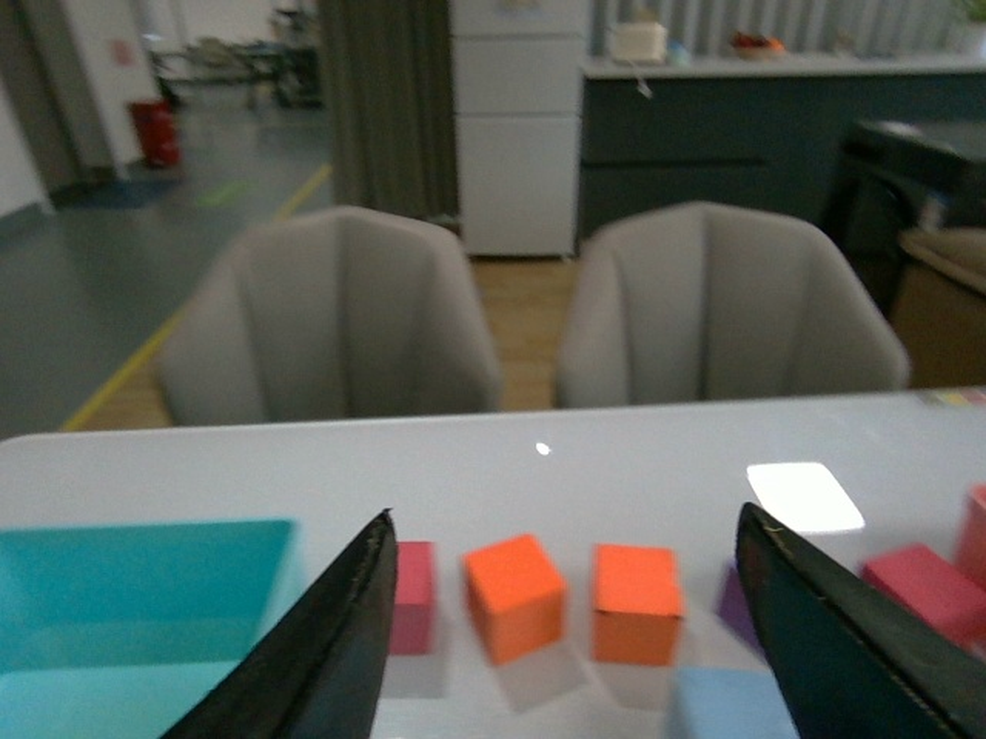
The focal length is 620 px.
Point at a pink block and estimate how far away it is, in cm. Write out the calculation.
Position in the image: (412, 627)
Opposite edges: (410, 653), (418, 543)
Span in the image = √((418 − 410)² + (653 − 543)²) = 110 px
True span ≈ 8.0 cm
Depth = focal length × true span ÷ span in the image = 620 × 8.0 ÷ 110 = 45.1 cm
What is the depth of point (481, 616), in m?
0.446
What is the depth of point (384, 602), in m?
0.093
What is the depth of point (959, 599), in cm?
41.9
